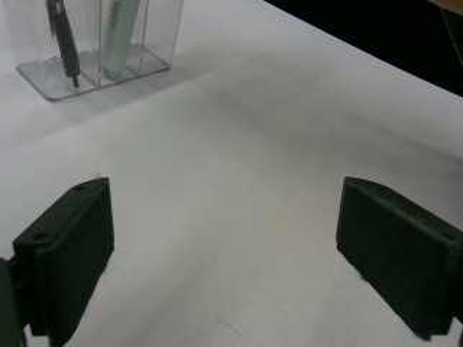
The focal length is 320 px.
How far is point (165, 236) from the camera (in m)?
0.178
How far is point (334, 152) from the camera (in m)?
0.275
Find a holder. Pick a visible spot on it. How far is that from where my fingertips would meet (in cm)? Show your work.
Where the fingertips would meet: at (227, 194), depth ≈ 11.4 cm
Holder: at (88, 44), depth ≈ 22.4 cm
Forward = object depth - fingertip depth = 22.4 - 11.4 = 11.0 cm
Right of the fingertips ≈ -9.0 cm
Down from the fingertips ≈ -10.0 cm
Straight-line distance = sqrt(forward^2 + right^2 + down^2) = sqrt(11.0^2 + (-9.0)^2 + (-10.0)^2) = 17.4 cm
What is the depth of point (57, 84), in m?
0.228
